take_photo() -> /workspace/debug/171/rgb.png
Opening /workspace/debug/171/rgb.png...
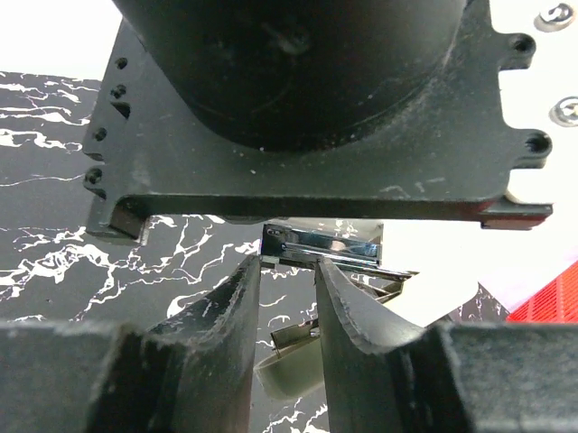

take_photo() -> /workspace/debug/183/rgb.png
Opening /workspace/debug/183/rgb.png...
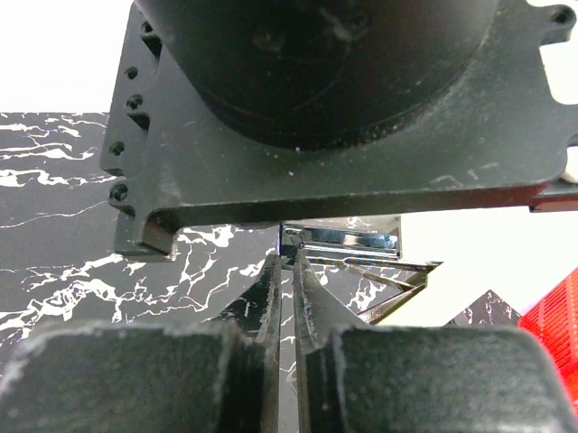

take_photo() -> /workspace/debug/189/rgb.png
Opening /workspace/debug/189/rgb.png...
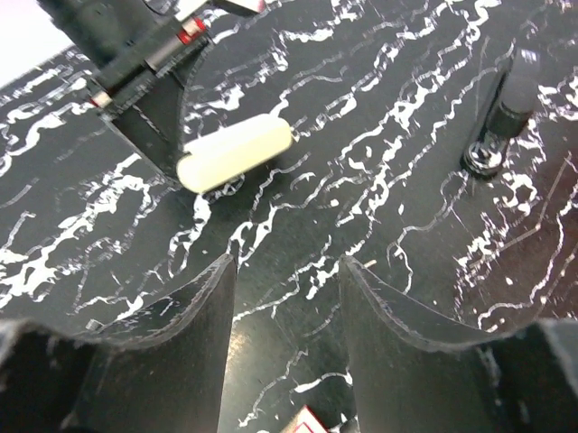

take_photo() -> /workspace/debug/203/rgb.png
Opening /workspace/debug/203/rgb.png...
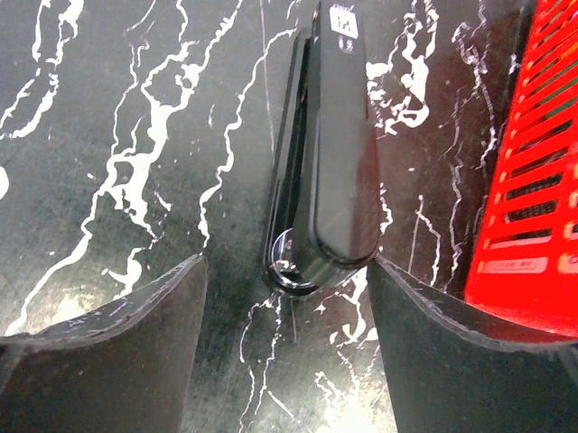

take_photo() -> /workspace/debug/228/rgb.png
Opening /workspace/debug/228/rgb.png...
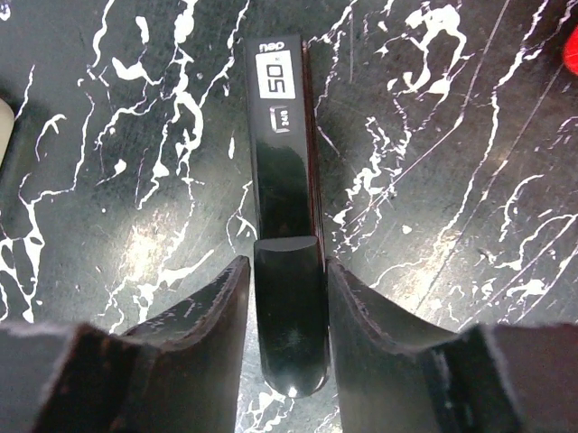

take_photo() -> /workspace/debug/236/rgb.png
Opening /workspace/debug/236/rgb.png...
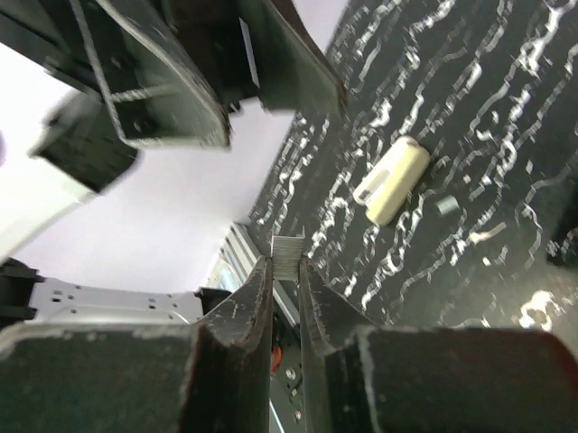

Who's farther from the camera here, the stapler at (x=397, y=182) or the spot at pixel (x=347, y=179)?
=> spot at pixel (x=347, y=179)
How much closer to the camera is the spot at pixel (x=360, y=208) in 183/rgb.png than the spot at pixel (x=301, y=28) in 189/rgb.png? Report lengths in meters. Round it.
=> 0.38
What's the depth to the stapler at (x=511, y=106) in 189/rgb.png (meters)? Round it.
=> 0.27
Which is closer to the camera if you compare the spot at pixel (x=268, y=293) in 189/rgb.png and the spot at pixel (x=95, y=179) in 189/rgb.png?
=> spot at pixel (x=268, y=293) in 189/rgb.png
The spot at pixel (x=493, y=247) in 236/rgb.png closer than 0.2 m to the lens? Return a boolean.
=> false
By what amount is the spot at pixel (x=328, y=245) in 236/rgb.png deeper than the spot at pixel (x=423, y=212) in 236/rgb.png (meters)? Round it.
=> 0.12
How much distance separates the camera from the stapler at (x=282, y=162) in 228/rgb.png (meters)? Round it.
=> 0.14
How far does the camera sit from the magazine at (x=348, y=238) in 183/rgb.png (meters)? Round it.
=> 0.15
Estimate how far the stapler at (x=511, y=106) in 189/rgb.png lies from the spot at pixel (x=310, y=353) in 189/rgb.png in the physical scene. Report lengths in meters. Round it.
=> 0.25
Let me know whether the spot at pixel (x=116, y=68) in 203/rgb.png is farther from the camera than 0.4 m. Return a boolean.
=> false
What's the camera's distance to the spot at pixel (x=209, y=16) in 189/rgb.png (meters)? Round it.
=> 0.47
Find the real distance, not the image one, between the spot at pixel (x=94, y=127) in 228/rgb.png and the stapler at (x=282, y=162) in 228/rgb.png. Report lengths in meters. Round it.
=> 0.11
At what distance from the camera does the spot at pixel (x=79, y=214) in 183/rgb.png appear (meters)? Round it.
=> 0.32
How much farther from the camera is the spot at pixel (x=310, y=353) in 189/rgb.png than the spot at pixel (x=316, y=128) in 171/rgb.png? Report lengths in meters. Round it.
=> 0.21
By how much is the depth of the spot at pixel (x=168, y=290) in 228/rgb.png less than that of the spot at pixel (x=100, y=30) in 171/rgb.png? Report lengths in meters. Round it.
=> 0.23
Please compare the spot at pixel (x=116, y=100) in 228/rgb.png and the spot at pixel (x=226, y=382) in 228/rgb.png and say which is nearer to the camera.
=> spot at pixel (x=226, y=382) in 228/rgb.png
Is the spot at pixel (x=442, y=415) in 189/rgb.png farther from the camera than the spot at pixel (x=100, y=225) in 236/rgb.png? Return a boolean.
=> false
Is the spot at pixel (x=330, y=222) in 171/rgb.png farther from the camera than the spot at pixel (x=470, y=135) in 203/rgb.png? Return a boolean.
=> false
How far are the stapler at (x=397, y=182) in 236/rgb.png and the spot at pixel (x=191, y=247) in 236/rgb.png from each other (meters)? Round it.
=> 0.54
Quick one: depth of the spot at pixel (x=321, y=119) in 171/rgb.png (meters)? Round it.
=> 0.05
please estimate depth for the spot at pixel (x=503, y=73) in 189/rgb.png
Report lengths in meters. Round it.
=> 0.38
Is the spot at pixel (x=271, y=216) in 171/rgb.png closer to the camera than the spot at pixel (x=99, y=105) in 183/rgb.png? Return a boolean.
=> true
